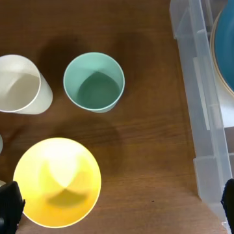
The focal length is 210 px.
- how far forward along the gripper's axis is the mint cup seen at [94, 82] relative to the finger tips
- 27.0 centimeters
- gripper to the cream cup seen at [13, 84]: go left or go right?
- left
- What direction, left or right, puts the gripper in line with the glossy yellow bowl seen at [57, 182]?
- left
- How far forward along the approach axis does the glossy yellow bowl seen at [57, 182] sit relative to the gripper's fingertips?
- 18.0 centimeters
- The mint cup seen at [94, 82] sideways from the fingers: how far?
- 5.0 centimeters left
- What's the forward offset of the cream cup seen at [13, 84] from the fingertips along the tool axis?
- 24.3 centimeters
